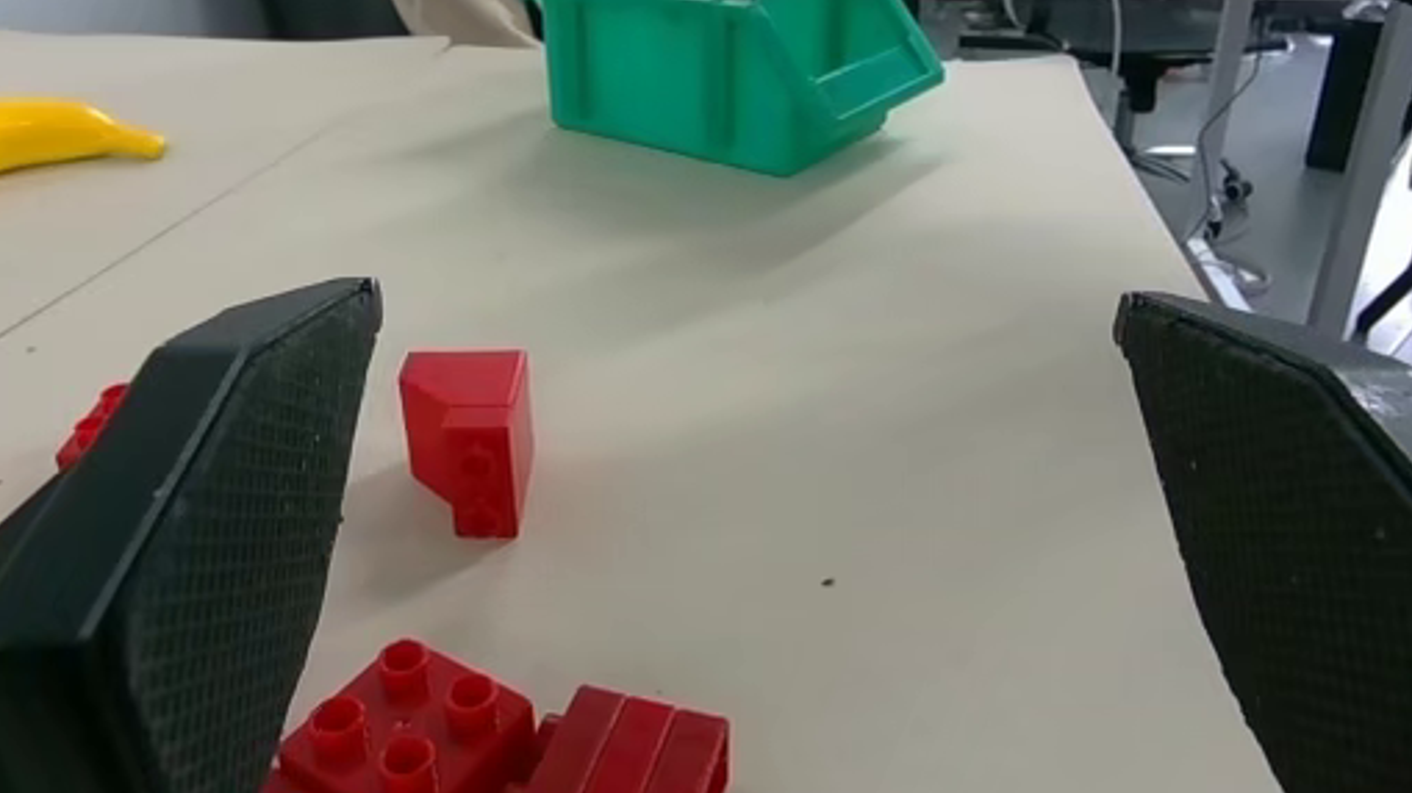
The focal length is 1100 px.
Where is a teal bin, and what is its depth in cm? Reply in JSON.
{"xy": [758, 65], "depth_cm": 48.3}
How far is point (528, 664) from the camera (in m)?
0.230
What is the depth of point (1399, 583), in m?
0.065
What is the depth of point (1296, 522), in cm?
7.4
